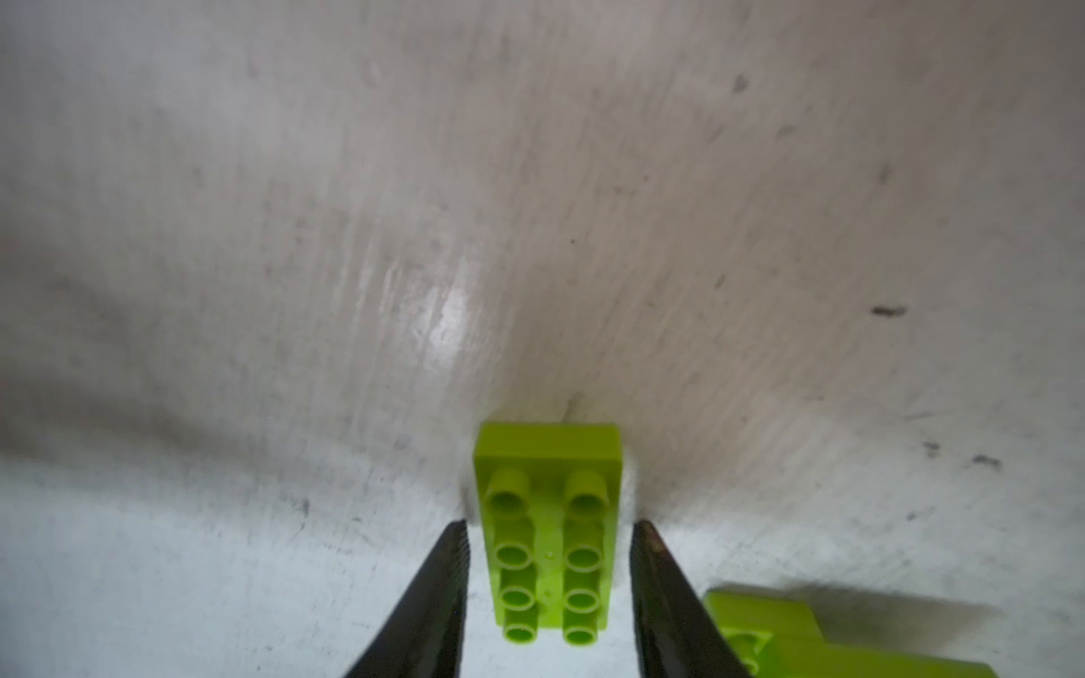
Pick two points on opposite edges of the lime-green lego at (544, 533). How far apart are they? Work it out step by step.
True size: about 3.1 cm
Edge pixels: (484, 532), (615, 535)
Size in the image = sqrt((615 - 484)^2 + (535 - 532)^2) = 131 px
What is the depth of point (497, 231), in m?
0.067
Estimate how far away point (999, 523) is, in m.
0.102
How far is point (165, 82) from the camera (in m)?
0.057
